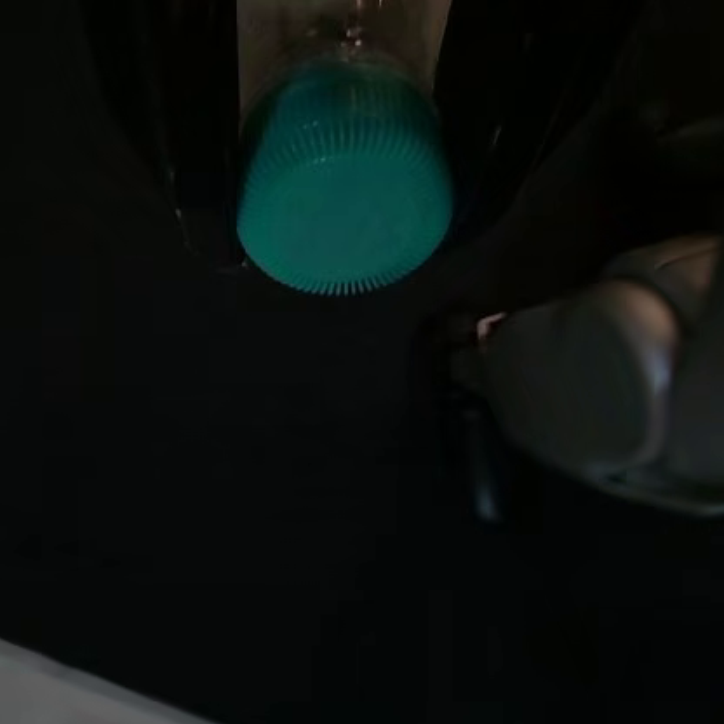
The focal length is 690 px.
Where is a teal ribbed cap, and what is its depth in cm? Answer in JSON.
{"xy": [347, 195], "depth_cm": 7.9}
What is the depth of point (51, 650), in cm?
54.6
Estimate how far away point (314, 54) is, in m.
0.084
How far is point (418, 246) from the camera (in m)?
0.084
